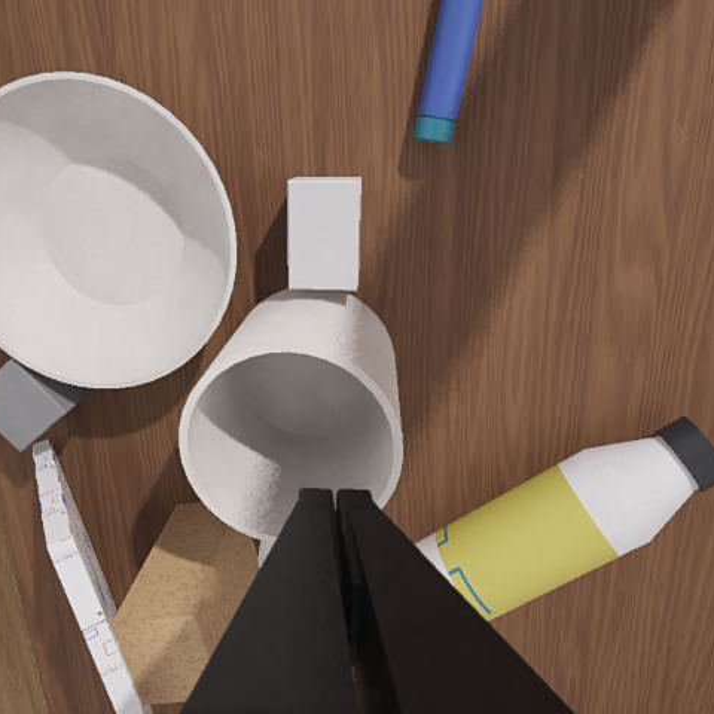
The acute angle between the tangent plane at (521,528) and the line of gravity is 40°.
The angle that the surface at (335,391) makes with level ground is 0°.
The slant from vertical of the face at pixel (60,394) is 1°.
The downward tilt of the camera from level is 71°.
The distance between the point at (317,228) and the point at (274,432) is 10.5 cm.
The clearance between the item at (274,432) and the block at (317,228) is 0.5 cm.
